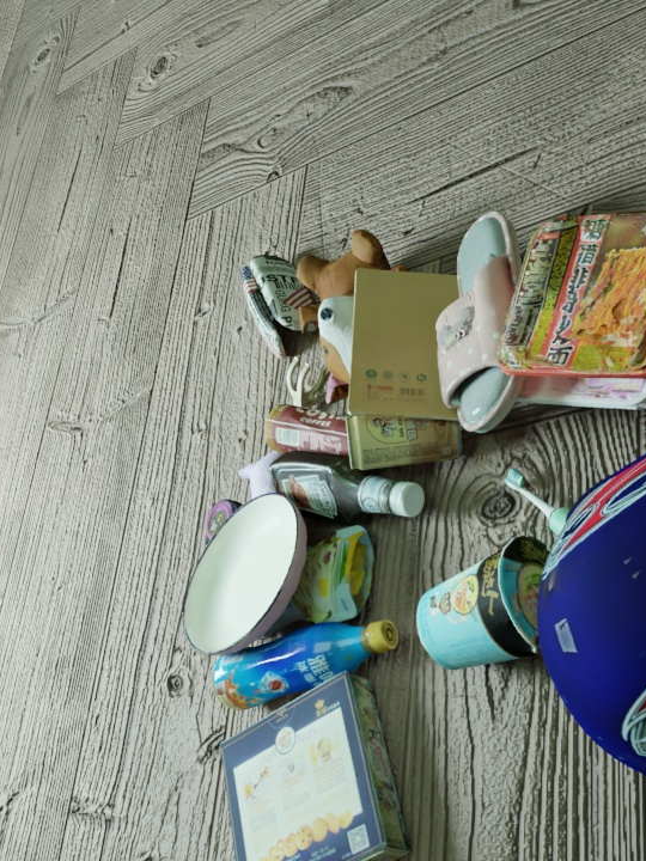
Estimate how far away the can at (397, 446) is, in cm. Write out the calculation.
Edge pixels: (348, 443), (461, 443)
Actual span ~ 11.7 cm
Span in the image = 461 - 348 = 113 px
Focal length ~ 1100 px
Distance = focal length * actual span / span in the image = 1100 * 11.7 / 113 = 113.9 cm
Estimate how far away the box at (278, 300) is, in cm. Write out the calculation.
Edge pixels: (241, 267), (290, 351)
Actual span ~ 12.6 cm
Span in the image = sqrt((290 - 241)**2 + (351 - 267)**2) = 97 px
Distance = focal length * actual span / span in the image = 1100 * 12.6 / 97 = 142.9 cm
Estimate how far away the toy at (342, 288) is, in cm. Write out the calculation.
Edge pixels: (391, 265), (326, 402)
Actual span ~ 17.6 cm
Span in the image = sqrt((391 - 326)**2 + (402 - 265)**2) = 152 px
Distance = focal length * actual span / span in the image = 1100 * 17.6 / 152 = 127.4 cm
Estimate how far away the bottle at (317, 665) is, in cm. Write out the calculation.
Edge pixels: (214, 689), (396, 627)
Actual span ~ 19.9 cm
Span in the image = sqrt((396 - 214)**2 + (689 - 627)**2) = 192 px
Distance = focal length * actual span / span in the image = 1100 * 19.9 / 192 = 114.0 cm
